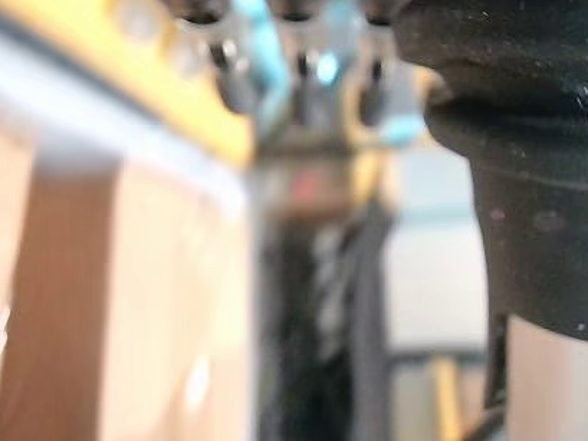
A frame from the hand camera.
Please compare the spot at 125,148 and the spot at 585,243 and say which is nearer to the camera. Reply in plain English.
Answer:
Between the spot at 585,243 and the spot at 125,148, the nearer to the camera turns out to be the spot at 585,243.
Could you estimate how far the spot at 580,190 is from the camera? Reply in plain English.
Answer:
The z-distance from the camera to the spot at 580,190 is 5.9 cm.
What's the depth of the spot at 541,394 in this frame? Reply in plain English.
Answer:
Measured from the camera, the spot at 541,394 is 7.5 cm away.
From where this photo was taken, how far away is the spot at 584,402? Reply in plain English.
Answer:
The camera depth at the spot at 584,402 is 7.0 cm.
how far apart the spot at 521,177 and the spot at 125,148
Reply in plain English.
Answer:
The 3D distance between the spot at 521,177 and the spot at 125,148 comes to 23.4 cm.
What is the depth value of the spot at 521,177? Reply in plain English.
Answer:
The distance from the camera to the spot at 521,177 comes out to 6.3 cm.
